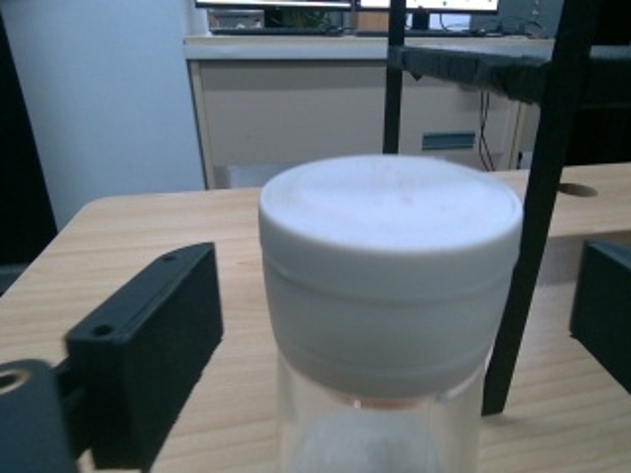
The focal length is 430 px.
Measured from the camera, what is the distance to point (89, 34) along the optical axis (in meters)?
1.139

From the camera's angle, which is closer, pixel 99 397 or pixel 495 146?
pixel 99 397

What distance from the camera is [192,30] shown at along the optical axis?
1.335 m

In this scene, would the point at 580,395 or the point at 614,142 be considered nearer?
the point at 580,395

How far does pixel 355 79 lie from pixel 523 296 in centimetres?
128.1

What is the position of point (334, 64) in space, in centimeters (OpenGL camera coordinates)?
(5.8, 52.2, -129.4)

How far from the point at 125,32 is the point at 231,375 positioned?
1214mm

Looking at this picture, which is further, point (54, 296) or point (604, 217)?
point (604, 217)

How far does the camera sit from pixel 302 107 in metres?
1.324

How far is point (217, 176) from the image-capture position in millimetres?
1375

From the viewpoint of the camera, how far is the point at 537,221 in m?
0.141

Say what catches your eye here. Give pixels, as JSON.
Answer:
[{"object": "smooth lid", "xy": [391, 211]}]

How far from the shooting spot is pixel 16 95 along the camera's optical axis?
103.9cm

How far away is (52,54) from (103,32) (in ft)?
0.448

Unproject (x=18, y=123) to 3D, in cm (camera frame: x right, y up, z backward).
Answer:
(-69.6, 26.7, -106.3)

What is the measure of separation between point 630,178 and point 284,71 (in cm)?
99.4

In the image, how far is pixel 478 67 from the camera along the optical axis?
171mm

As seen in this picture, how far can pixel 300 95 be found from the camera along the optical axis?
1309 mm
